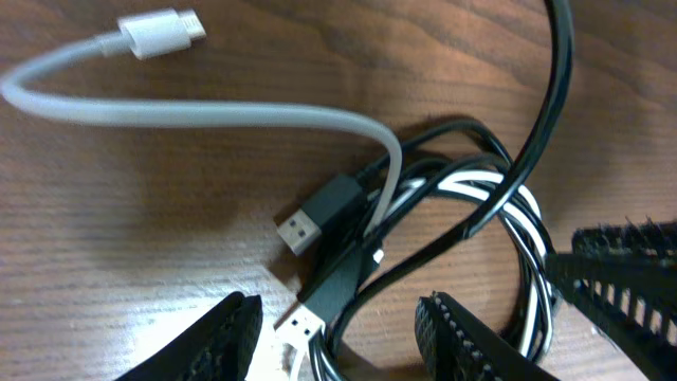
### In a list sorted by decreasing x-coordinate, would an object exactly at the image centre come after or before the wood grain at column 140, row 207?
before

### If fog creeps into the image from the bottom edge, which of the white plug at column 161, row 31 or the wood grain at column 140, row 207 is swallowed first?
the wood grain

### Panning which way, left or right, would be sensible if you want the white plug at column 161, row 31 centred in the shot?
left

